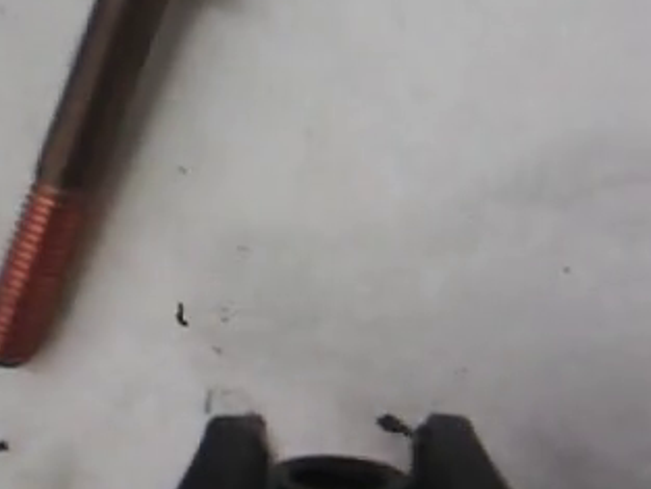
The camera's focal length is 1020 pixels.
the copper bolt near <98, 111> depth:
152 mm
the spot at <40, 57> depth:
162 mm
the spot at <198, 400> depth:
160 mm
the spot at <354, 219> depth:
155 mm
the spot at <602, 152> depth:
149 mm
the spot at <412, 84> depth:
153 mm
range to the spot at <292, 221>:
157 mm
